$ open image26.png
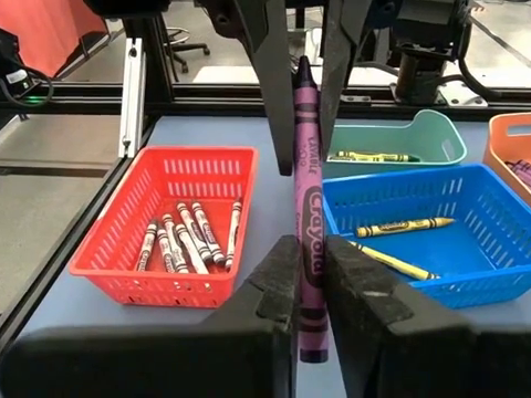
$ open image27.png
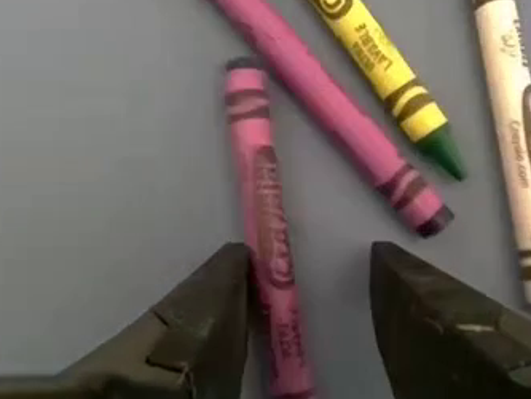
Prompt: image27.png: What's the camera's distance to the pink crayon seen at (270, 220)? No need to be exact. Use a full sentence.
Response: From where the picture was taken, the pink crayon seen at (270, 220) is about 10 cm away.

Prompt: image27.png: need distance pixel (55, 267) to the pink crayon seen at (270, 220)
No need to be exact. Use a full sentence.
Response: From pixel (55, 267) to the pink crayon seen at (270, 220) it is 4 cm.

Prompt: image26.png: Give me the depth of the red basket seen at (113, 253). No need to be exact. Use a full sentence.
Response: The estimated depth of the red basket seen at (113, 253) from the camera is 28 cm.

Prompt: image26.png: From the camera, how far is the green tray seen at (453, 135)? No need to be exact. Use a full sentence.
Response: The camera sees the green tray seen at (453, 135) at a depth of 34 cm.

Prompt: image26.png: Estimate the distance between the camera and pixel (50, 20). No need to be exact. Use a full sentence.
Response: The depth at pixel (50, 20) is 259 cm.

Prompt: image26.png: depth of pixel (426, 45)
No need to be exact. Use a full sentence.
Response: Seen from the camera, pixel (426, 45) lies at a depth of 43 cm.

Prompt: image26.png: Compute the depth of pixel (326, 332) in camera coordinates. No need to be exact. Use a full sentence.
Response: In camera coordinates, pixel (326, 332) has a depth of 10 cm.

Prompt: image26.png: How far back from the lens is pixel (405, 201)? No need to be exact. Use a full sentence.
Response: Pixel (405, 201) sits 31 cm from the camera.

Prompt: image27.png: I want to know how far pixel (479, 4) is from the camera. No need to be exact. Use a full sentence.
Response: Pixel (479, 4) lies at roughly 11 cm from the camera.

